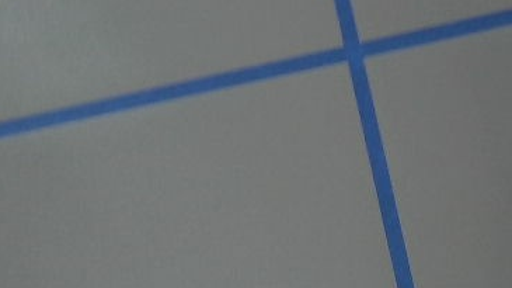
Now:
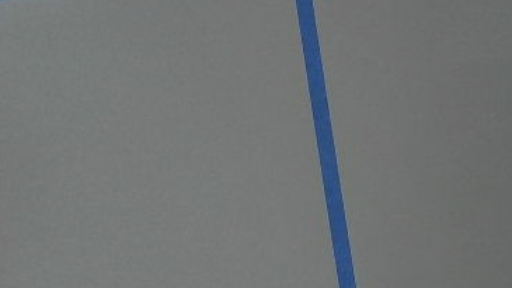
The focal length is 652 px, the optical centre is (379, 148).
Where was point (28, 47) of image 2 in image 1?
[104, 165]
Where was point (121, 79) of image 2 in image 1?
[192, 190]
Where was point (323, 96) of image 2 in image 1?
[389, 194]
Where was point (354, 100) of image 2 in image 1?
[420, 196]
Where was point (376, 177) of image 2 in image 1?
[448, 274]
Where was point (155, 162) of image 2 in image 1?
[229, 270]
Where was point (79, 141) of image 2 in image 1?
[156, 253]
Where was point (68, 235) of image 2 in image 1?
out of view
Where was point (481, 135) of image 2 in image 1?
out of view
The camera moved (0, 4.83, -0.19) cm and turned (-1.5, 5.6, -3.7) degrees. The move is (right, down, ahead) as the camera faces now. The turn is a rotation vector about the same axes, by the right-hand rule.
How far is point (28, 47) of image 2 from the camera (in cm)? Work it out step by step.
Same point in image 1: (104, 165)
Lens distortion: small
With the camera's turn undone = (104, 165) rotated by (1.5, -5.6, 3.7) degrees = (25, 128)
Parallax in y = 128 - 47 = 81 px
Pixels from centre = 128 - 148 = -20 px
Depth = (focal length * move down - pixels from centre * move ahead) / parallax = (652 * 4.83 - (-20) * (-0.19)) / 81 = (3149.16 - 3.8) / 81 = 3145.36 / 81 = 38.8 cm
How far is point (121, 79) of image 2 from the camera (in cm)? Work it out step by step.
Same point in image 1: (192, 190)
Lens distortion: small
With the camera's turn undone = (192, 190) rotated by (1.5, -5.6, 3.7) degrees = (119, 159)
Parallax in y = 159 - 79 = 80 px
Pixels from centre = 159 - 148 = 11 px
Depth = (focal length * move down - pixels from centre * move ahead) / parallax = (652 * 4.83 - 11 * (-0.19)) / 80 = (3149.16 - (-2.09)) / 80 = 3151.25 / 80 = 39.4 cm
